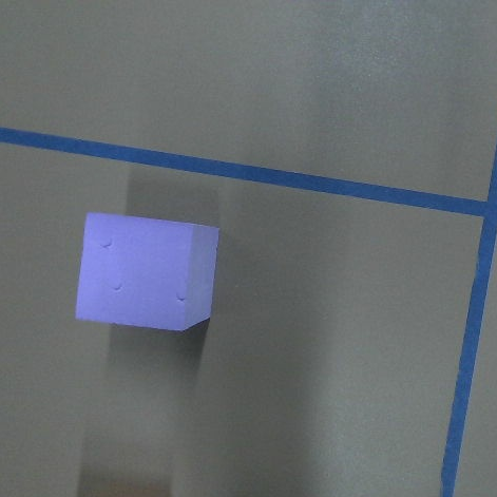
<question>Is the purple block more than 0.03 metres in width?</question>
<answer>Yep</answer>
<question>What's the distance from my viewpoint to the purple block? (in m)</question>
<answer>It's about 0.272 metres away.</answer>
